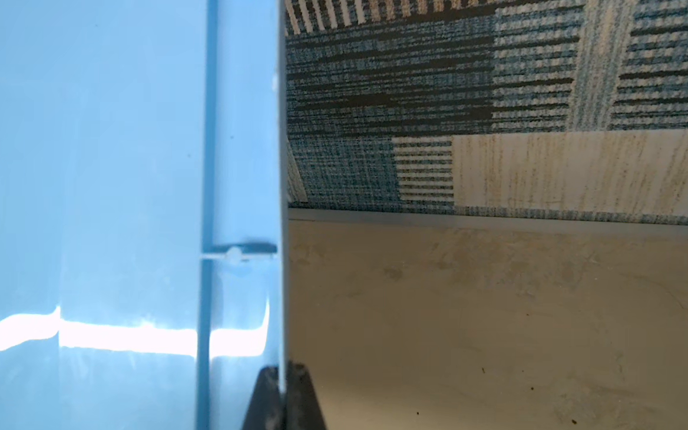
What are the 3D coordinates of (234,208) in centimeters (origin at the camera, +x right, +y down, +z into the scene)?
(-3.0, -0.2, 10.4)

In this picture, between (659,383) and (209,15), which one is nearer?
(209,15)

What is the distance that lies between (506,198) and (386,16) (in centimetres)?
26.6

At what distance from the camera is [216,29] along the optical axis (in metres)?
0.108

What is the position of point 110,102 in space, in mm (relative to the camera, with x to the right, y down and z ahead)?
(-76, -34, 116)

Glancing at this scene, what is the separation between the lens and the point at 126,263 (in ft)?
0.366

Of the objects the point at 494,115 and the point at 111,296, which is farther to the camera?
the point at 494,115

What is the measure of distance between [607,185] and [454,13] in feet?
0.838

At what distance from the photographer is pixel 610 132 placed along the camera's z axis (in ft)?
1.452

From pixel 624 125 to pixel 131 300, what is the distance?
477 mm

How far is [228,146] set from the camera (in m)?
0.105

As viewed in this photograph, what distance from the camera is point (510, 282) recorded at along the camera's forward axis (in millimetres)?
474

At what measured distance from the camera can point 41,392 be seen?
0.374 feet

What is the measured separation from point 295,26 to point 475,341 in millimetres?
360

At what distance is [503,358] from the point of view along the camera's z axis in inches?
16.81

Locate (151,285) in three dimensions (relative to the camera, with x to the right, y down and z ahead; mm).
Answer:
(-56, 19, 110)

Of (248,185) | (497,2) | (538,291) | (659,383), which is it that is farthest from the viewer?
(538,291)

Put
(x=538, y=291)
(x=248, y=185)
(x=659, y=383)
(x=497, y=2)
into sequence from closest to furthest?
1. (x=248, y=185)
2. (x=497, y=2)
3. (x=659, y=383)
4. (x=538, y=291)

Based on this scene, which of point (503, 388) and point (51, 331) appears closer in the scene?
point (51, 331)

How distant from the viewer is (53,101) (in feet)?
0.389

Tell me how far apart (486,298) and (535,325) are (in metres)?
0.048

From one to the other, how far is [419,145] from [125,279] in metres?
0.433

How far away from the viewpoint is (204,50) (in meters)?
0.106
